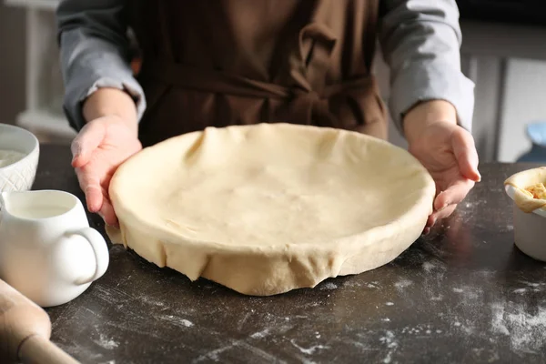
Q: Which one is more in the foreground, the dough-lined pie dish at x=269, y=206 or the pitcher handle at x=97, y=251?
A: the pitcher handle
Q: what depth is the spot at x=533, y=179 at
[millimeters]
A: 987 mm
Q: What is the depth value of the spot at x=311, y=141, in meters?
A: 1.108 m
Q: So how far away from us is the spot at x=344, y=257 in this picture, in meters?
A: 0.895 m
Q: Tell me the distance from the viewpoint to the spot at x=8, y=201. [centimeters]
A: 88.1 cm
